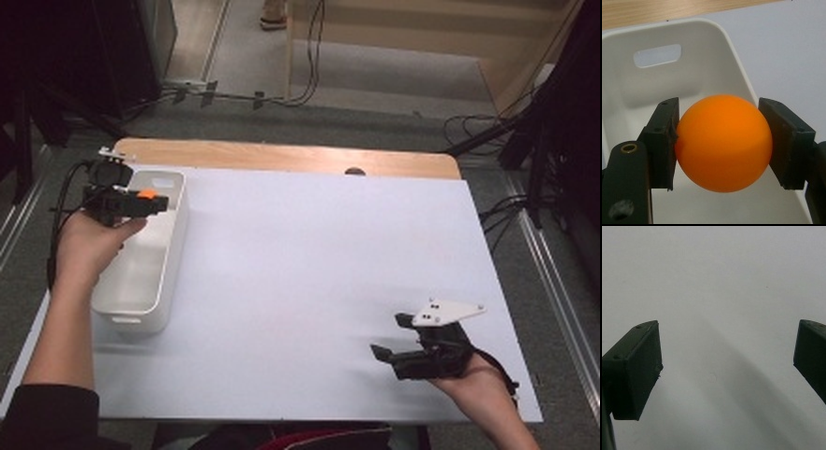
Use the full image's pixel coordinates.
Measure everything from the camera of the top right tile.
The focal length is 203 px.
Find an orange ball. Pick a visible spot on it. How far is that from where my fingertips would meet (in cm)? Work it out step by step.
Where the fingertips would meet: pixel (716, 115), depth ≈ 11.2 cm
Orange ball: pixel (722, 142), depth ≈ 8.1 cm
Forward = object depth − fingertip depth = 8.1 − 11.2 = -3.1 cm
Right of the fingertips ≈ 0.0 cm
Down from the fingertips ≈ 1.0 cm
Distance = √(forward² + right² + down²) = √((-3.1)² + 0.0² + 1.0²) = 3.3 cm
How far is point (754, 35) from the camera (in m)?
0.286
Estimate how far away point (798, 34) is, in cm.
29.4
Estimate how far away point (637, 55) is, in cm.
25.6
